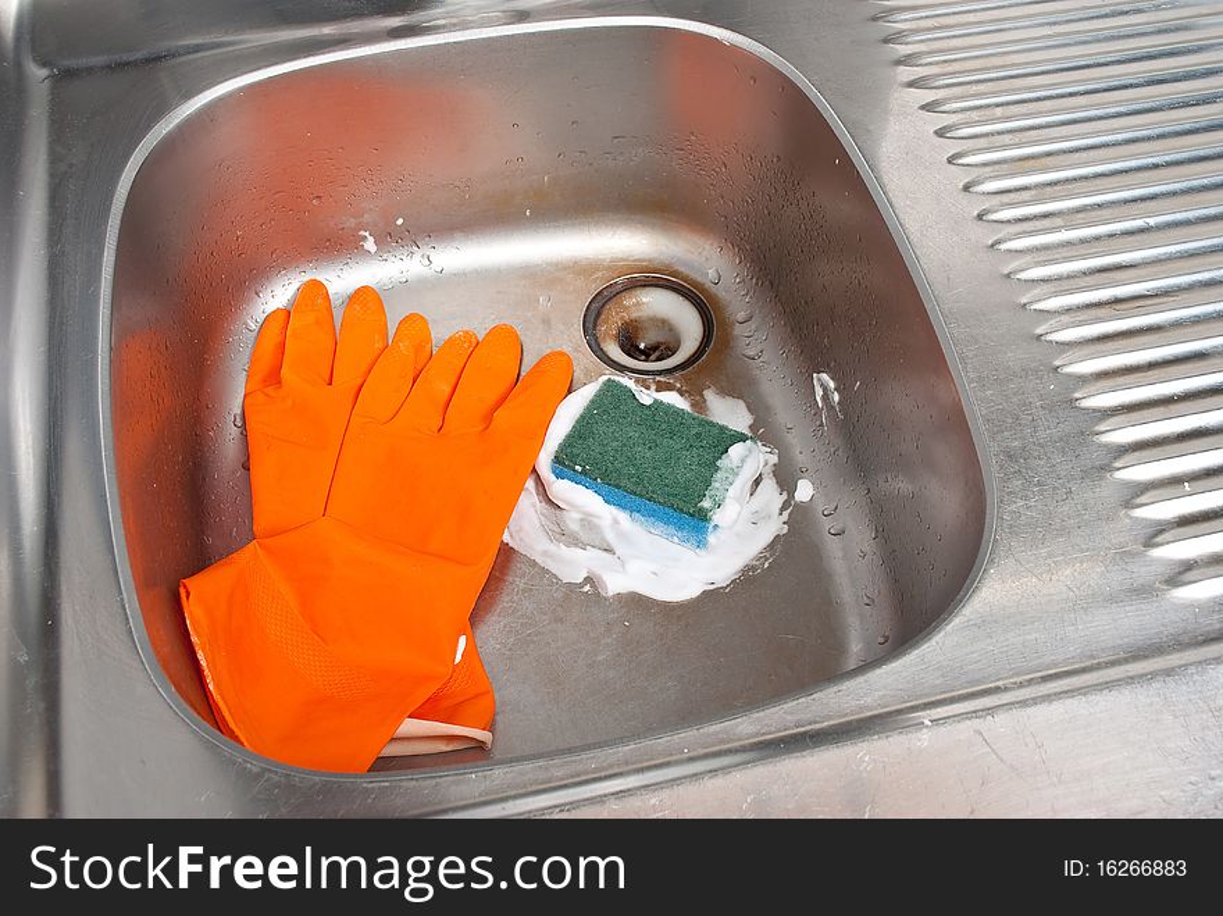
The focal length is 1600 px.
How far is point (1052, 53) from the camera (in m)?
0.811
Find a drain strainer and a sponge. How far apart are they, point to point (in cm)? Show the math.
Drain strainer: pixel (648, 325), depth ≈ 91.0 cm
Sponge: pixel (653, 462), depth ≈ 83.3 cm
Offset across the image ≈ 7.7 cm
Depth offset = 91.0 - 83.3 = 7.7 cm
Total distance = √(offset across the image² + depth offset²) = √(7.7² + 7.7²) = 10.9 cm
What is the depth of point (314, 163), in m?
0.875
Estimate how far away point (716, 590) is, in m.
0.823
